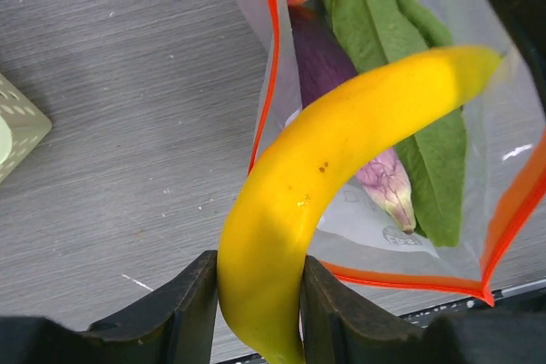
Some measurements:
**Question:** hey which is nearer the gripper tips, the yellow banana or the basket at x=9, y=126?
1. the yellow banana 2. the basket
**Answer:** 1

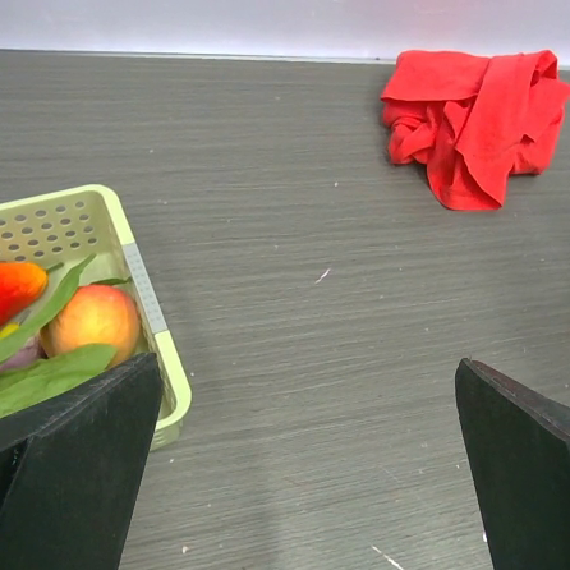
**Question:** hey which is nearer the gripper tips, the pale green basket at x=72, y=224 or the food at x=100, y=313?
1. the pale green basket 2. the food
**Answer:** 2

